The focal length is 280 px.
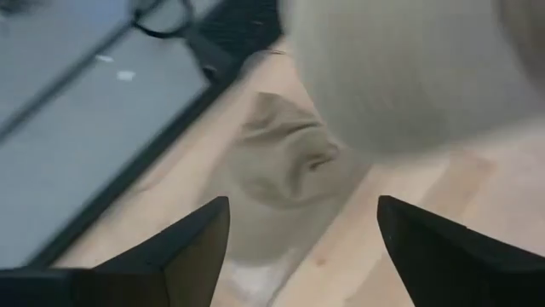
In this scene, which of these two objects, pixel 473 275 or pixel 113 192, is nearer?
pixel 473 275

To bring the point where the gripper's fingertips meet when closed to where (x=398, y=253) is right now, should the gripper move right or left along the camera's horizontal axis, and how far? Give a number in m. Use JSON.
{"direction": "right", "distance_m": 0.031}

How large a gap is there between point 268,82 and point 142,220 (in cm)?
25.2

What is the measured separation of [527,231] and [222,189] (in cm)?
37.5

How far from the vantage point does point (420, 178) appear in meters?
0.356

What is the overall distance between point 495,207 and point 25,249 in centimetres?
61.0

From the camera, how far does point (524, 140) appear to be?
1.200 ft

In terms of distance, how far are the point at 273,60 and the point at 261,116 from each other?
0.127m

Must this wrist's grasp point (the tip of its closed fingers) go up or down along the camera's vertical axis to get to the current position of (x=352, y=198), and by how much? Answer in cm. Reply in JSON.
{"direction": "down", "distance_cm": 3.5}

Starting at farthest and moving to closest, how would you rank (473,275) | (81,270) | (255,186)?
(255,186)
(473,275)
(81,270)

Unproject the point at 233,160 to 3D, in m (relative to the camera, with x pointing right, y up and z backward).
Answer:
(-0.049, -0.005, -0.327)

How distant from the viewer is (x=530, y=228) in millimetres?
333

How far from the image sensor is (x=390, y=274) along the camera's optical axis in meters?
0.324

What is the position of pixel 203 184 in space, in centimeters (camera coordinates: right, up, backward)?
(-9.3, -3.7, -36.2)

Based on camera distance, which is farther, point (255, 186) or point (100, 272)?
point (255, 186)

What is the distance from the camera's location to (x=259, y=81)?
402 millimetres

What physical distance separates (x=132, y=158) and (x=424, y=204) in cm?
37.8

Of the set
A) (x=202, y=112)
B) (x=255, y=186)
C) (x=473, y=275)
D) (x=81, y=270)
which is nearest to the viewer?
(x=81, y=270)

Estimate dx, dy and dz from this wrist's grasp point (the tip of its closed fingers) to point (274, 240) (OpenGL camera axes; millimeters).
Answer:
(-10, -84, -230)

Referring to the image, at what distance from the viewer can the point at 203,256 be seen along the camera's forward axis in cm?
8.0

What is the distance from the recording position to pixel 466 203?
344 mm

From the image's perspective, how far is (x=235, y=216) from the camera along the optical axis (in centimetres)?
33.9

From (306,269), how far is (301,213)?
0.215 ft

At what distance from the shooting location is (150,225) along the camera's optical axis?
34.6cm

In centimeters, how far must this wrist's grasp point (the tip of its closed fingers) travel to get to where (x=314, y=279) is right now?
25.2

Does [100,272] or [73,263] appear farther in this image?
[73,263]

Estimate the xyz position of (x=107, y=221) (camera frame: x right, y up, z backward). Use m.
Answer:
(-0.211, -0.082, -0.346)
